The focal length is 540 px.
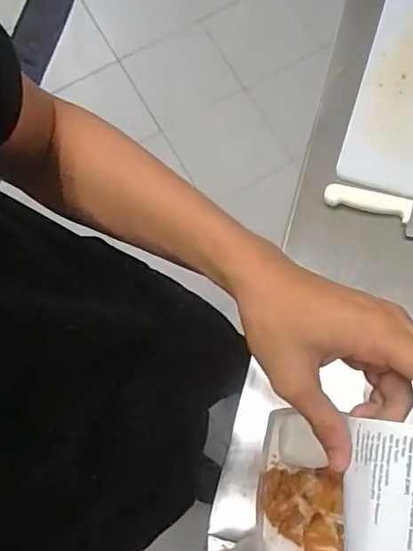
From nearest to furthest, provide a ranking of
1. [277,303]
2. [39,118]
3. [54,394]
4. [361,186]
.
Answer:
1. [277,303]
2. [39,118]
3. [54,394]
4. [361,186]

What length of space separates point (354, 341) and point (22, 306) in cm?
32.7

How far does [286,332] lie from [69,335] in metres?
0.29

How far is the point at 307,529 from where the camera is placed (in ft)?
1.99

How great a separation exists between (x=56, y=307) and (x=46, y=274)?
1.27 inches

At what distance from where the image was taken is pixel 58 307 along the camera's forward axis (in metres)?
0.52

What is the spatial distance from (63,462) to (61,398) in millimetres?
57

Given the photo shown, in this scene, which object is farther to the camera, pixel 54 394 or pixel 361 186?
pixel 361 186

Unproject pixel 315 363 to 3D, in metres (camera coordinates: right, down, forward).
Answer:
(0.062, 0.051, 0.300)

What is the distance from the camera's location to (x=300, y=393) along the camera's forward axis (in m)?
0.31

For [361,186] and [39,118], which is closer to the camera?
[39,118]

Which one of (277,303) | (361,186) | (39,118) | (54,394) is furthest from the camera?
(361,186)

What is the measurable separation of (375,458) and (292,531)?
37.7 cm

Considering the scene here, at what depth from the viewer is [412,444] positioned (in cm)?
28.4

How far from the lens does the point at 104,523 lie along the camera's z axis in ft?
1.56

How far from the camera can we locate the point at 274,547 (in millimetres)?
627

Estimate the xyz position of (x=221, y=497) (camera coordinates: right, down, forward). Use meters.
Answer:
(0.030, 0.436, 1.024)

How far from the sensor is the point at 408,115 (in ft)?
2.65

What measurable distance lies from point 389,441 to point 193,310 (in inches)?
17.13

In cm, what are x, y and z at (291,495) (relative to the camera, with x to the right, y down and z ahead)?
(10.2, 26.5, 62.3)

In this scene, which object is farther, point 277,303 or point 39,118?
point 39,118

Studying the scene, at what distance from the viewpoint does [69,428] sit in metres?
0.51

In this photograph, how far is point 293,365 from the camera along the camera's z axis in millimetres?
302
